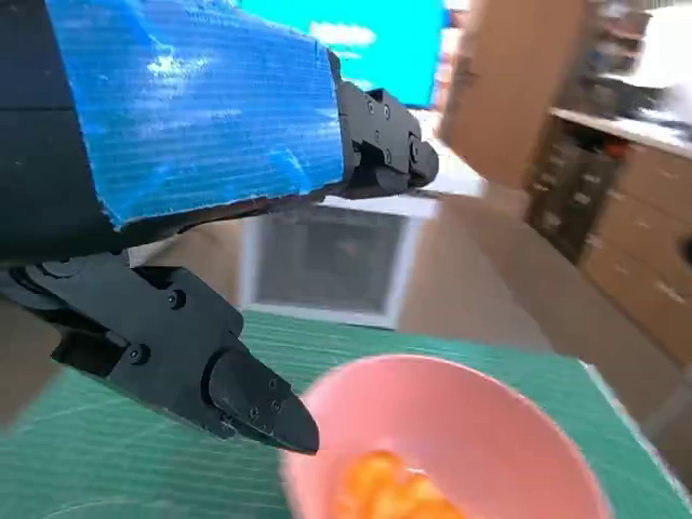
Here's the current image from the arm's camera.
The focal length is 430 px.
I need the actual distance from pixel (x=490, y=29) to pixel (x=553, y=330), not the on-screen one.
2.73m
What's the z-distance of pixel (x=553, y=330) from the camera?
2.01m
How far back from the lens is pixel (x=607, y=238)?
2.39m
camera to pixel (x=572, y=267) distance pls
2.72m
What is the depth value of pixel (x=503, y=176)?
3.88m
